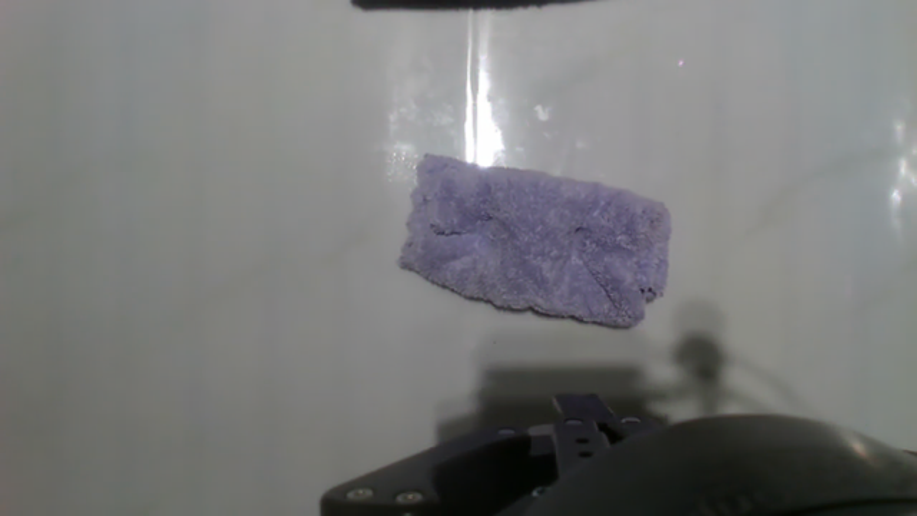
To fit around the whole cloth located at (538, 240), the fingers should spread 7.9 centimetres.
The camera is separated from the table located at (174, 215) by 40.5 centimetres.
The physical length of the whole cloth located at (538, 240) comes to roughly 15.4 centimetres.
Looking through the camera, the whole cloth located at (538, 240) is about 35.5 centimetres away.
